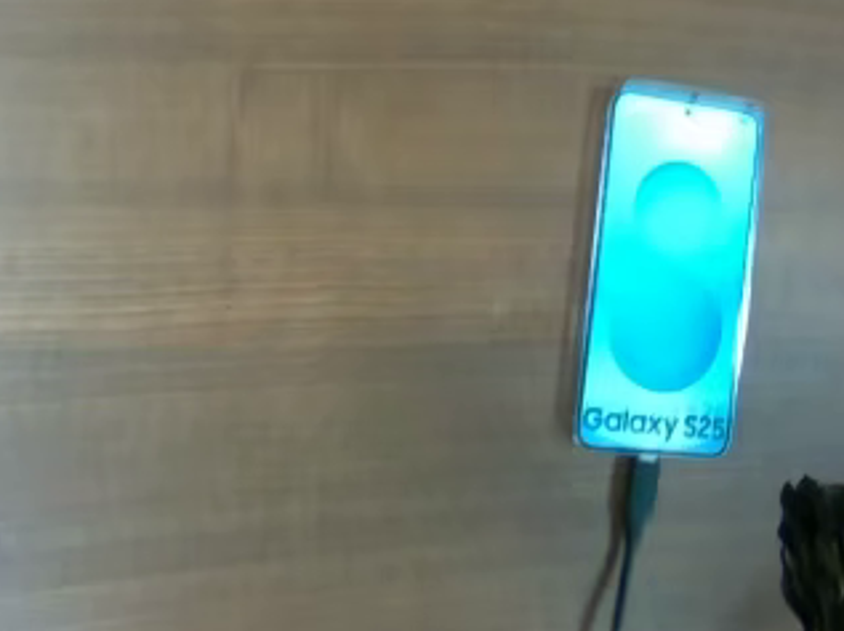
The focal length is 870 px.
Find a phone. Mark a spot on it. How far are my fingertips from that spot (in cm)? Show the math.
Where the fingertips would meet: pixel (394, 521), depth ≈ 9.5 cm
Phone: pixel (682, 134), depth ≈ 35.4 cm
Ahead = object depth - fingertip depth = 35.4 - 9.5 = 25.9 cm
Right of the fingertips ≈ 11.6 cm
Down from the fingertips ≈ -6.7 cm
Total distance = sqrt(ahead^2 + right^2 + down^2) = sqrt(25.9^2 + 11.6^2 + (-6.7)^2) = 29.2 cm
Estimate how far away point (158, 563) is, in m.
0.310
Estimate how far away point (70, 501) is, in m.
0.304
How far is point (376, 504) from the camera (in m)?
0.330
